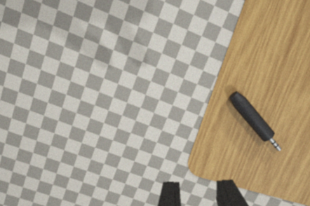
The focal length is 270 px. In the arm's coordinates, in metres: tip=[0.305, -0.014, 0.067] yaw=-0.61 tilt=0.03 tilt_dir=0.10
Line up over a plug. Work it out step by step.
Plug: pixel (253, 118)
Spot straight below the gripper: (183, 128)
Error right in the picture ≈ 0.046 m
Error up in the picture ≈ 0.009 m
Picture right, in the arm's axes = (cos(yaw), sin(yaw)) = (cos(-0.61), sin(-0.61)) = (0.820, -0.573)
Picture up, in the arm's axes = (-sin(yaw), cos(yaw)) = (0.573, 0.820)
Move = error right · picture right + error up · picture up = 0.046 · (0.820, -0.573) + 0.009 · (0.573, 0.820) = (0.043, -0.019) m
New position = tip + move = (0.305, -0.014) + (0.043, -0.019) = (0.348, -0.033) m
Distance to move = √(0.043² + (-0.019)²) = 0.047 m
Already lined up (within 0.02 m)? 0.047 ≥ 0.02, so no
